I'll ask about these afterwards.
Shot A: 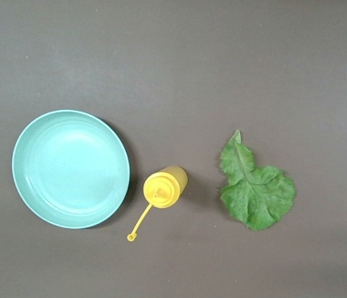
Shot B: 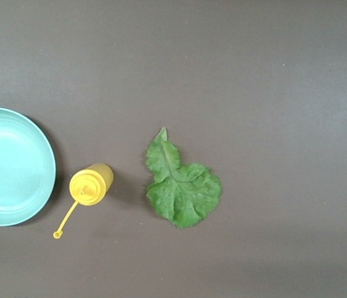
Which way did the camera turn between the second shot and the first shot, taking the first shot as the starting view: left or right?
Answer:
right
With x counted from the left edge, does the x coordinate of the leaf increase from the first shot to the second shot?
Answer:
no
